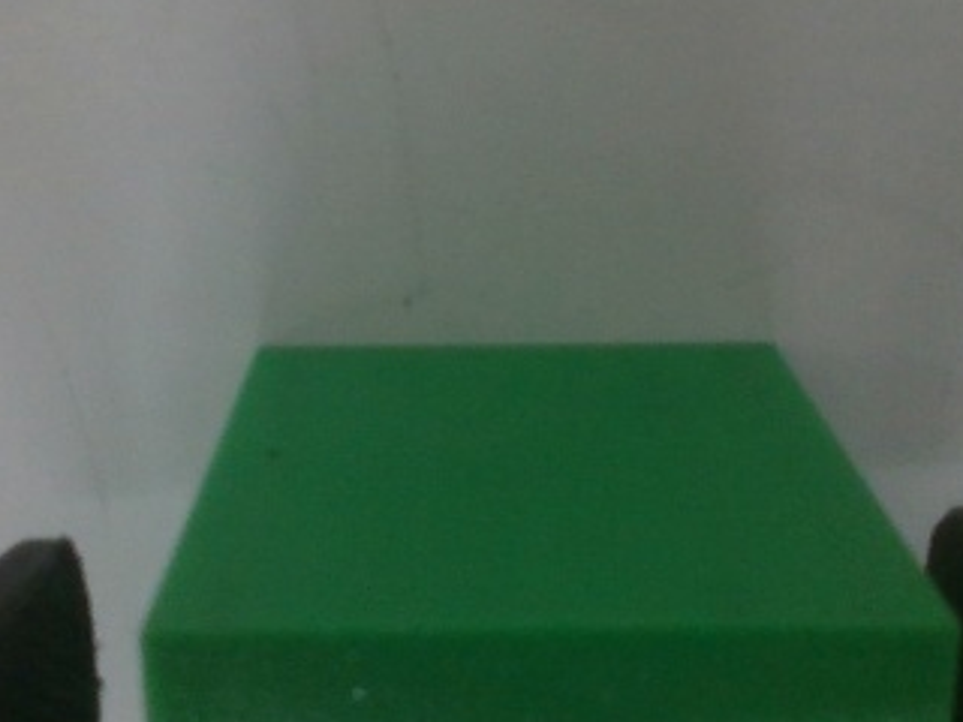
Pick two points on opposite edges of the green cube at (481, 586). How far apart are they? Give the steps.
Real span ~ 5.2 cm
Edges: (161, 586), (931, 586)
Apparent span = 931 - 161 = 770 px
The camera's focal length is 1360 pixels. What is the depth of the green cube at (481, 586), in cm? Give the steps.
Distance from the camera = focal length * real span / apparent span = 1360 * 5.2 / 770 = 9.2 cm
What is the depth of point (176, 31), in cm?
11.7
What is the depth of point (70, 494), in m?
0.13
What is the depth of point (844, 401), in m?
0.13
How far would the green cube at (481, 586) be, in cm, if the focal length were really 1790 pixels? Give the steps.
Distance from the camera = focal length * real span / apparent span = 1790 * 5.2 / 770 = 12.1 cm
